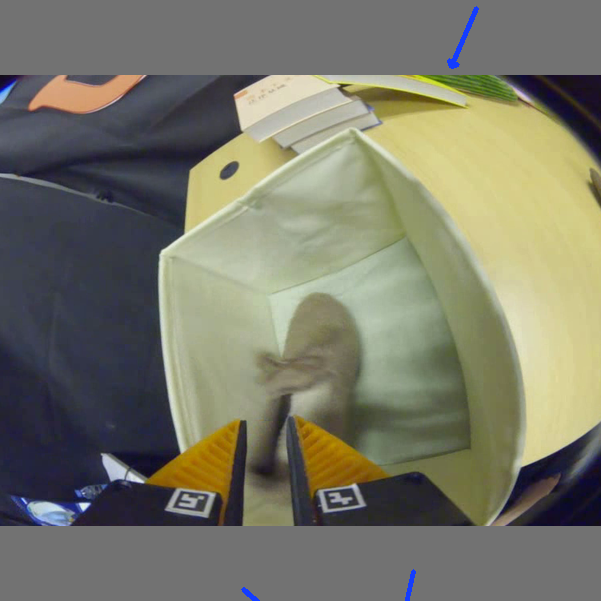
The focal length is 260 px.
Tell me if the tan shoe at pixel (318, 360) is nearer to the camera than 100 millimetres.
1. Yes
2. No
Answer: 2.
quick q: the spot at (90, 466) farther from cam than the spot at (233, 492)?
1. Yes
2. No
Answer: 1.
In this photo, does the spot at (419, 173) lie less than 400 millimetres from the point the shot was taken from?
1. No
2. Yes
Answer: 2.
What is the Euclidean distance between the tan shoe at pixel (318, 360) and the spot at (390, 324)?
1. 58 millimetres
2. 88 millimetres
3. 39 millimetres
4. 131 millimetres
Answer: 2.
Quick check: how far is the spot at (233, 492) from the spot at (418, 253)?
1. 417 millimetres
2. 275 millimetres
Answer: 2.
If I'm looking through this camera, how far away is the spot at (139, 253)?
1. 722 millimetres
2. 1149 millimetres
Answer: 1.
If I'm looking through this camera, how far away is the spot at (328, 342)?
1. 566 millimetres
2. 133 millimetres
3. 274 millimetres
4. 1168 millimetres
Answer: 3.
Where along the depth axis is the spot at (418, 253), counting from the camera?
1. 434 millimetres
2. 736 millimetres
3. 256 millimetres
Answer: 3.
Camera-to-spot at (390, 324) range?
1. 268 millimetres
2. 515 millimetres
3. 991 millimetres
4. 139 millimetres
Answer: 1.
